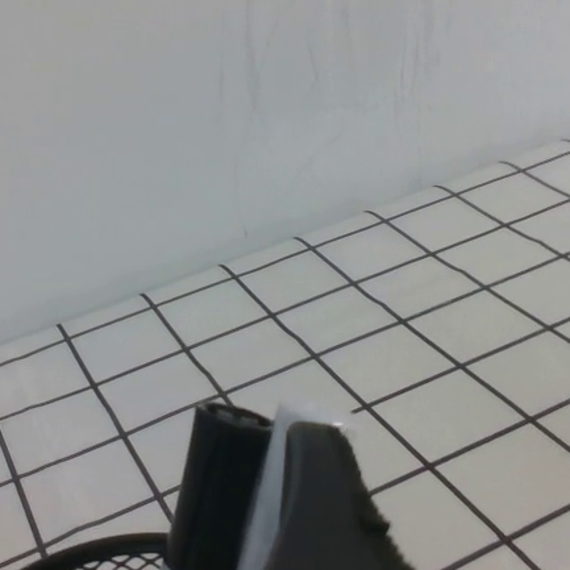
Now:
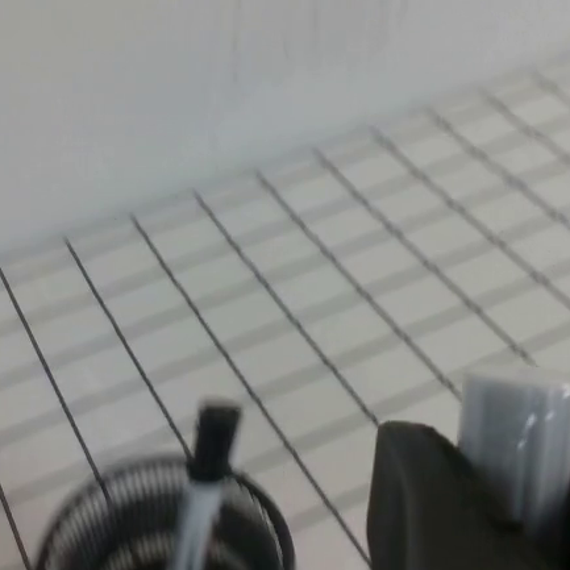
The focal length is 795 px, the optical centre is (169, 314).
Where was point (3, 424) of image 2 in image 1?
out of view
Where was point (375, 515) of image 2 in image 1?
on the gripper
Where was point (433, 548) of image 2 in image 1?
on the gripper
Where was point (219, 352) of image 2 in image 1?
hidden
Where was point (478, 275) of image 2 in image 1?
out of view
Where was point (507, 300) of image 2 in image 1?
out of view
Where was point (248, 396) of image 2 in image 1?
hidden
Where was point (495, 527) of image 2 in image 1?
on the gripper
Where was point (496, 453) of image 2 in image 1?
on the gripper
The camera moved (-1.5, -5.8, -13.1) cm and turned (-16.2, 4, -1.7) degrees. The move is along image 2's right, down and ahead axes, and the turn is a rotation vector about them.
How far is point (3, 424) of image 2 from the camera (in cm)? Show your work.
Match in image 1: out of view, so can't triangulate
Depth ≈ 44.6 cm
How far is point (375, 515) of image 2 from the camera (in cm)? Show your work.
Match in image 1: it moves with the camera, so can't triangulate
Depth ≈ 11.0 cm
